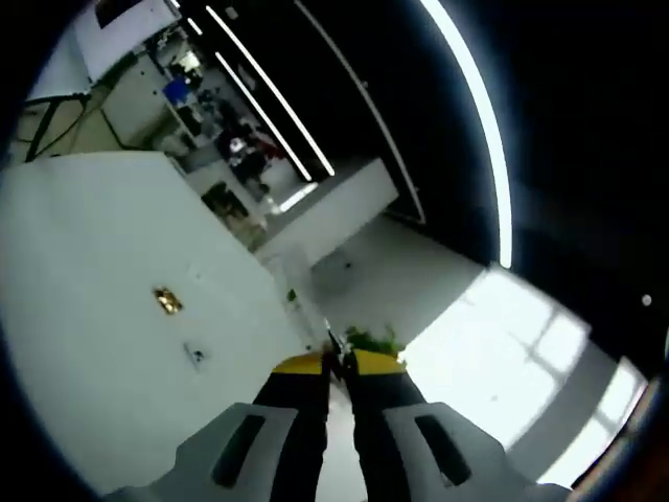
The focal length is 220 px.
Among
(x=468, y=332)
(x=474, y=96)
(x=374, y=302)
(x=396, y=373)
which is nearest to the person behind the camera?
(x=396, y=373)

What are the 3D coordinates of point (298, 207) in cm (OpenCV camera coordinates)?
(-59.7, -61.5, 314.1)

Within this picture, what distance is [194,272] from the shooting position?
52.2cm

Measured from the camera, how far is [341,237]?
10.953ft

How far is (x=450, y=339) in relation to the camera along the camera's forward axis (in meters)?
2.186

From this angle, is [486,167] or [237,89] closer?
[486,167]

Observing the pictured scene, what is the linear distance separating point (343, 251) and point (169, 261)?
3.726 m

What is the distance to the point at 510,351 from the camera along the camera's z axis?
5.466ft

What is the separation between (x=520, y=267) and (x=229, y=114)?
20.135 ft

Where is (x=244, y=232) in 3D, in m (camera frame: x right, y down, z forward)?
(-1.490, -0.273, 3.237)

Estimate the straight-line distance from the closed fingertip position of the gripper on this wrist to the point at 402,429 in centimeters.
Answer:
8.0

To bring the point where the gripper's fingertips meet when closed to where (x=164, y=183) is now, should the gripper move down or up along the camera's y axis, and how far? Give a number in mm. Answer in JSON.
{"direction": "up", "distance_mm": 307}

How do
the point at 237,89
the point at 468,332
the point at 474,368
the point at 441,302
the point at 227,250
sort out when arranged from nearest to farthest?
the point at 227,250 → the point at 474,368 → the point at 468,332 → the point at 441,302 → the point at 237,89

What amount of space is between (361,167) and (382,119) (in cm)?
80.8

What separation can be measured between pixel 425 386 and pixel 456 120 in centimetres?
286.3

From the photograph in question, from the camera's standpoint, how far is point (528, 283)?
200.5 cm

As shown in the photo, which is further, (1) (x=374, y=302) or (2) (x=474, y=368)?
(1) (x=374, y=302)

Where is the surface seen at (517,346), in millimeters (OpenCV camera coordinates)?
(1921, 1039, 1647)

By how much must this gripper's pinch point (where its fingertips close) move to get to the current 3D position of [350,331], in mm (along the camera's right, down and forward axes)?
(59, 365, 970)

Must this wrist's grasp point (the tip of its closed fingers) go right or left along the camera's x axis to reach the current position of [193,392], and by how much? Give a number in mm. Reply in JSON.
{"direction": "left", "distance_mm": 235}

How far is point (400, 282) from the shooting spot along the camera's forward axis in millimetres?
3104

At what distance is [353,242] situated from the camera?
419.3cm

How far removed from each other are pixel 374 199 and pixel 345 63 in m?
2.034

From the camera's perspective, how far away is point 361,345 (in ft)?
3.320

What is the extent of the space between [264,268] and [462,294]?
2396mm

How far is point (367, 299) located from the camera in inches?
124.51

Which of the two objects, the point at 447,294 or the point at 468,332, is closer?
the point at 468,332
